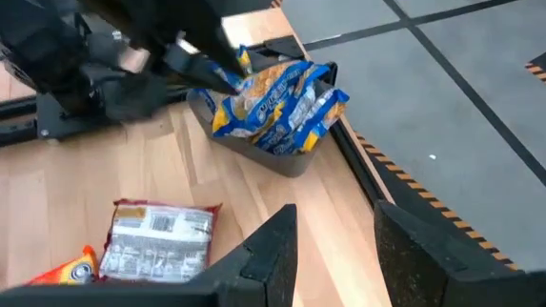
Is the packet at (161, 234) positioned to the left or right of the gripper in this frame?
left

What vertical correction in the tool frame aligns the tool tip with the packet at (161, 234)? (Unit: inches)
down: 6.2

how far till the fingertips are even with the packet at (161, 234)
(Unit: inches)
9.4

